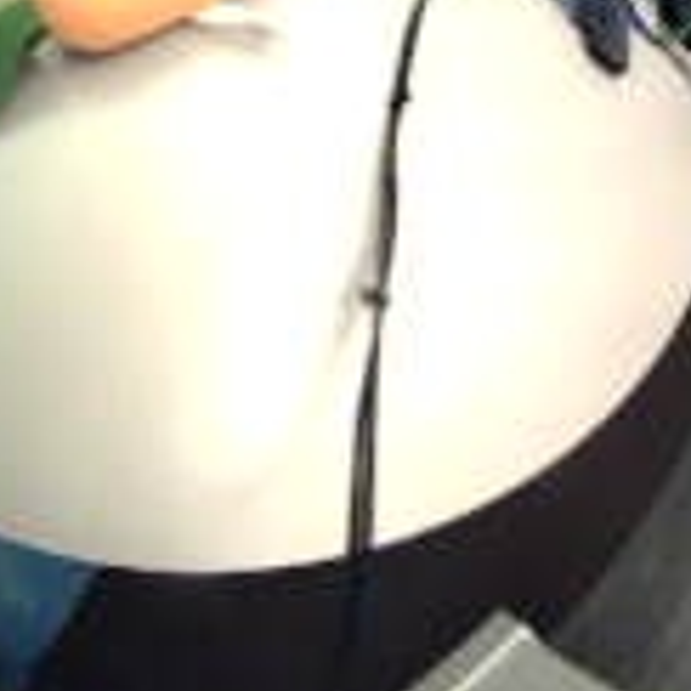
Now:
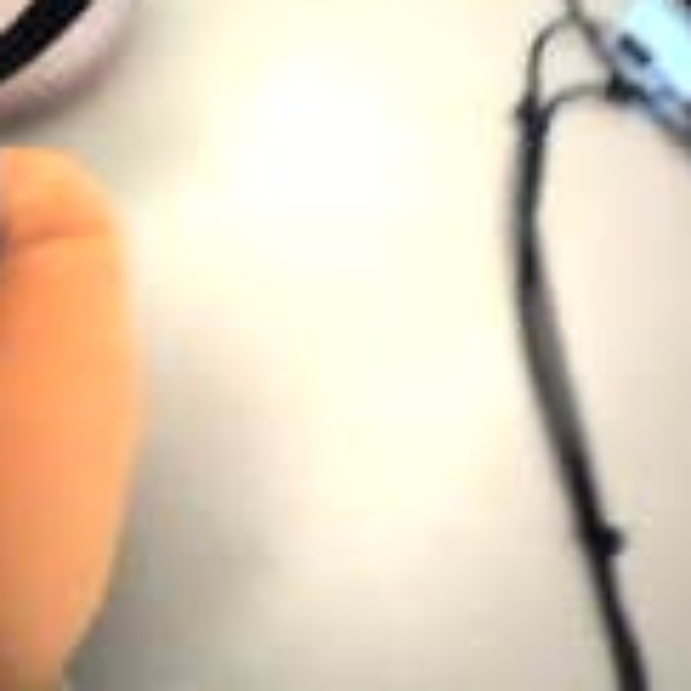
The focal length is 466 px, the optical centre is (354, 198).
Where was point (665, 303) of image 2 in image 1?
[516, 60]
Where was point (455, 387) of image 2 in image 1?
[382, 34]
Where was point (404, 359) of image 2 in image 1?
[360, 14]
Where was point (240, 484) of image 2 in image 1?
[274, 35]
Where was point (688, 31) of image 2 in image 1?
out of view
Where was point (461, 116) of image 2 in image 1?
out of view
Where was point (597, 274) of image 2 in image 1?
[473, 27]
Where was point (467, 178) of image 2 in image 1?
out of view
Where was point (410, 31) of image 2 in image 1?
out of view
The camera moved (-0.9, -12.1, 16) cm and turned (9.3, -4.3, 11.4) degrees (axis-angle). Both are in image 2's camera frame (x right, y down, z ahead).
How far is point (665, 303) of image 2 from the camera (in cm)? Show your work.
Match in image 1: (516, 60)
Lens distortion: too large to triangulate
Depth by eye ~ 17.2 cm
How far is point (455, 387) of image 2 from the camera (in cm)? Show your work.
Match in image 1: (382, 34)
Lens distortion: too large to triangulate
Depth by eye ~ 13.7 cm
